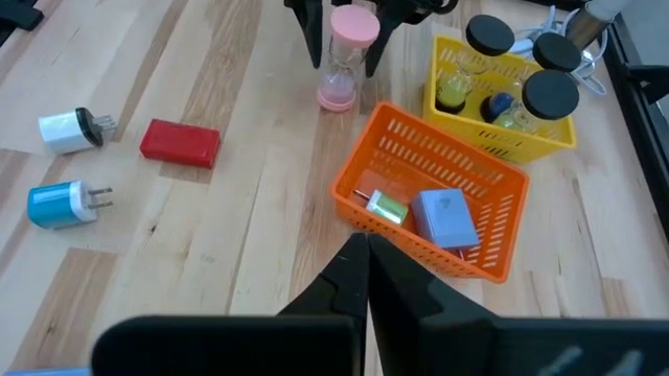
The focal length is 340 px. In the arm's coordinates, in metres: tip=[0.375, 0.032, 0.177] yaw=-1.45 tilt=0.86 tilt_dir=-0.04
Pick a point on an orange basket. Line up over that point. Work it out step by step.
Orange basket: at (408, 160)
Where the gripper would land: (305, 321)
Offset right in the picture ~ 0.098 m
Offset up in the picture ~ 0.157 m
Picture right, in the arm's axes = (cos(yaw), sin(yaw)) = (cos(-1.45), sin(-1.45)) = (0.121, -0.993)
Picture up, in the arm's axes = (-sin(yaw), cos(yaw)) = (0.993, 0.121)
Move = offset right * picture right + offset up * picture up = 0.098 * (0.121, -0.993) + 0.157 * (0.993, 0.121) = (0.168, -0.078) m
New position = tip + move = (0.375, 0.032) + (0.168, -0.078) = (0.543, -0.046) m
Distance to move = sqrt(0.168**2 + (-0.078)**2) = 0.185 m
Lined up to begin with (within 0.02 m)? 0.185 >= 0.02, so no
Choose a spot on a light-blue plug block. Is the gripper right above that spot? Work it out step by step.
Light-blue plug block: at (440, 208)
Where the gripper would land: (305, 321)
Offset right in the picture ~ 0.115 m
Offset up in the picture ~ 0.096 m
Picture right, in the arm's axes = (cos(yaw), sin(yaw)) = (cos(-1.45), sin(-1.45)) = (0.121, -0.993)
Picture up, in the arm's axes = (-sin(yaw), cos(yaw)) = (0.993, 0.121)
Move = offset right * picture right + offset up * picture up = 0.115 * (0.121, -0.993) + 0.096 * (0.993, 0.121) = (0.109, -0.103) m
New position = tip + move = (0.375, 0.032) + (0.109, -0.103) = (0.484, -0.071) m
Distance to move = sqrt(0.109**2 + (-0.103)**2) = 0.150 m
Lined up (within 0.02 m)? 0.150 >= 0.02, so no
